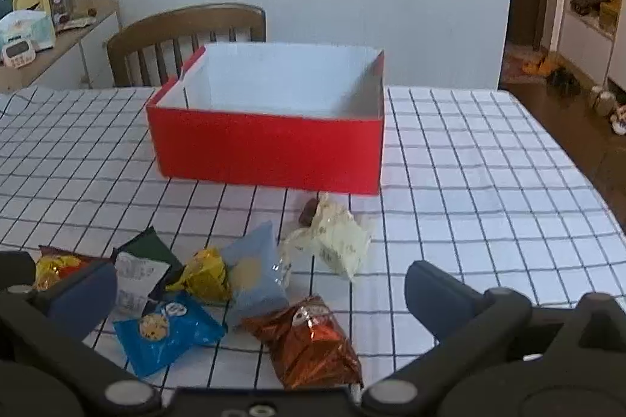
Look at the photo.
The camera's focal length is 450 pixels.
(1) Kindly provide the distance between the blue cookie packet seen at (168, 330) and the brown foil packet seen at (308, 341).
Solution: 5 inches
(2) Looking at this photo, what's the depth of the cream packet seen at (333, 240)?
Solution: 16 inches
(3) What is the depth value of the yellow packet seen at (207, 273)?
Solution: 15 inches
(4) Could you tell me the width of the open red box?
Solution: 11 inches
